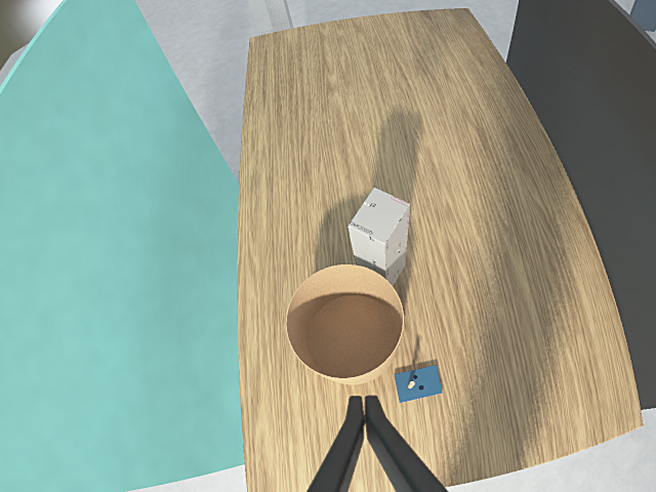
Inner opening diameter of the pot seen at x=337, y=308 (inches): 5.3
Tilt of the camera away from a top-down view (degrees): 27
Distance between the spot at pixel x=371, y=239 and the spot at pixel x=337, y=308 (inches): 7.2
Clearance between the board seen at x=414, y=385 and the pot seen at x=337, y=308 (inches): 0.5
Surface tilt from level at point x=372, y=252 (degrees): 90
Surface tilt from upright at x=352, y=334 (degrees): 90
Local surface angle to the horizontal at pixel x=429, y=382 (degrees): 1
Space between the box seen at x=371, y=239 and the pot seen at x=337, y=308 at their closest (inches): 0.4
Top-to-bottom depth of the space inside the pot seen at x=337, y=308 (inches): 4.3
